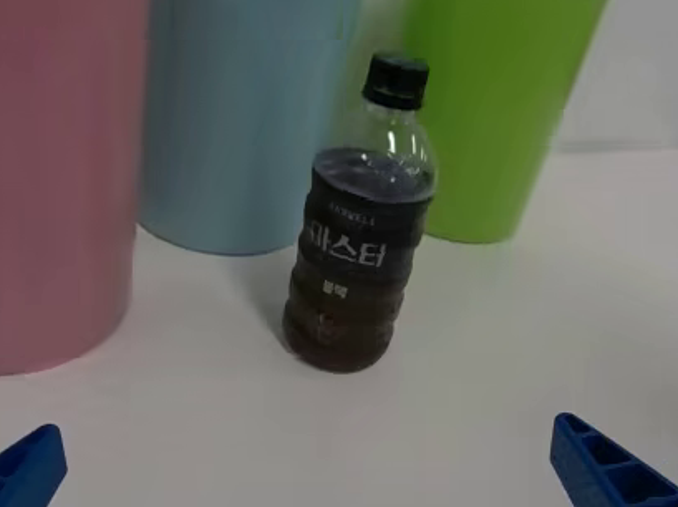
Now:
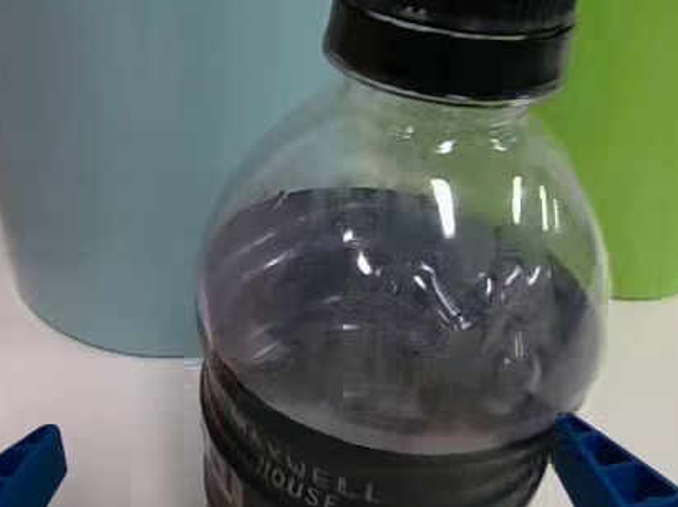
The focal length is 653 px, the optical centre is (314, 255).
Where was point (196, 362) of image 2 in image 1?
[247, 258]
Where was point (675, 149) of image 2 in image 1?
[488, 158]
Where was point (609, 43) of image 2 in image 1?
[454, 103]
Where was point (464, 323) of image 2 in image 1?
[400, 170]
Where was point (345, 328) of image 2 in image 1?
[368, 171]
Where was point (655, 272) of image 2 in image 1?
[484, 227]
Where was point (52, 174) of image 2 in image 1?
[192, 151]
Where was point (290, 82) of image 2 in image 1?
[309, 112]
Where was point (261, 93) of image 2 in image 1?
[297, 116]
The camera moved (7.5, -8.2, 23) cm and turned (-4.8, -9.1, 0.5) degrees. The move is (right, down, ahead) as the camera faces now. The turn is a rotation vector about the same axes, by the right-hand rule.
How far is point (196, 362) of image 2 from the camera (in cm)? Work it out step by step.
Match in image 1: (247, 258)
Lens distortion: small
Corrected for the turn = (247, 258) rotated by (4.8, 9.1, -0.5) degrees = (351, 203)
Disparity in y = 203 − 362 = -159 px
Pixels from centre = 203 − 255 = -52 px
Depth = (focal length × move down − pixels from centre × move ahead) / disparity = (653 × (-8.2) − (-52) × 23) / (-159) = (-5354.6 − (-1196)) / (-159) = -4158.6 / (-159) = 26.2 cm
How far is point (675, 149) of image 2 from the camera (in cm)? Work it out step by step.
Match in image 1: (488, 158)
Lens distortion: small
Corrected for the turn = (488, 158) rotated by (4.8, 9.1, -0.5) degrees = (608, 92)
Disparity in x = 608 − 675 = -67 px
Pixels from centre = 608 − 314 = 294 px
Depth = (focal length × move right − pixels from centre × move ahead) / disparity = (653 × 7.5 − 294 × 23) / (-67) = (4897.5 − 6762) / (-67) = -1864.5 / (-67) = 27.8 cm
